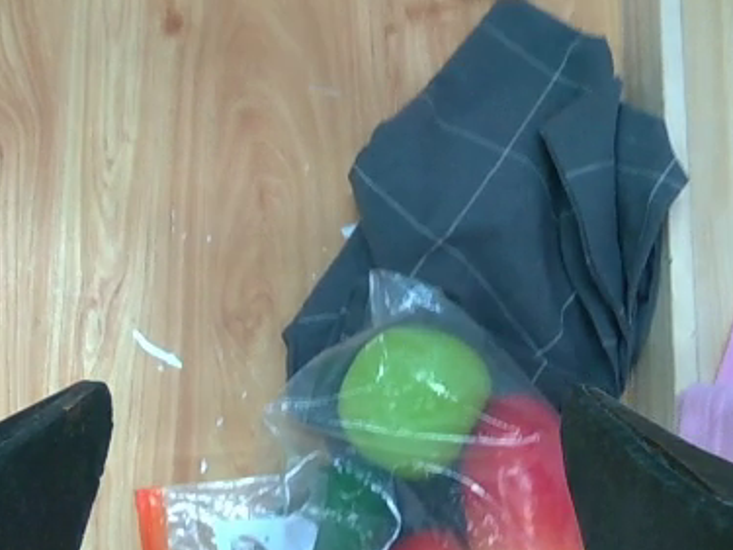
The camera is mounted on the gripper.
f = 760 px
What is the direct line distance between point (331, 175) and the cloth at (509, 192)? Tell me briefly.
4 inches or so.

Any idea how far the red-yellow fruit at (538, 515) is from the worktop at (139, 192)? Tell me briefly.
Best guess: 11 inches.

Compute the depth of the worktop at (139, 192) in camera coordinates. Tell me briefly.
Estimated at 18 inches.

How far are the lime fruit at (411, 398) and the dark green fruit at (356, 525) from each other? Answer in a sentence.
It's about 3 inches.

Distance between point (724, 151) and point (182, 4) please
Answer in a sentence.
The distance is about 15 inches.

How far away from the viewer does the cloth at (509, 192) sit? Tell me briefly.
18 inches from the camera.

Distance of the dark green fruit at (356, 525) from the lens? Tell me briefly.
Close to 13 inches.

